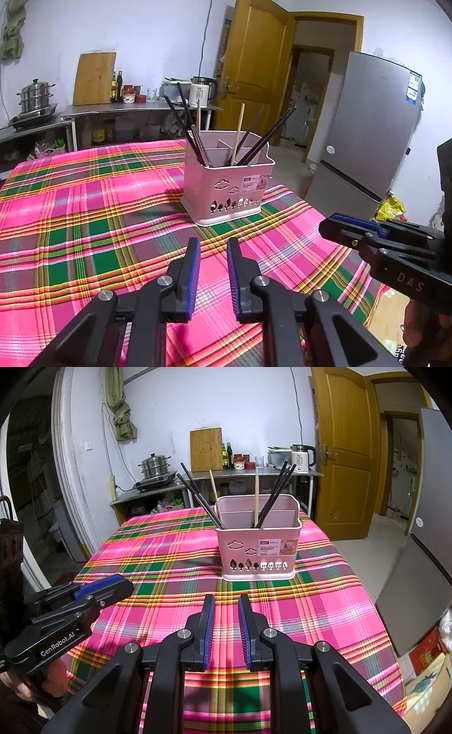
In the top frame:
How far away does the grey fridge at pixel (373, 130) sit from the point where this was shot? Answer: 82.6cm
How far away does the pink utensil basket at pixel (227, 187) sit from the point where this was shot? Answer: 31.8cm
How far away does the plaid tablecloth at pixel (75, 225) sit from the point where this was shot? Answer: 25.4cm
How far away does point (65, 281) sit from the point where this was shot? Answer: 16.8cm
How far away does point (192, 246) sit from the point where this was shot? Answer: 10.6cm
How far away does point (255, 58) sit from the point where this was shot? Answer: 151.2cm
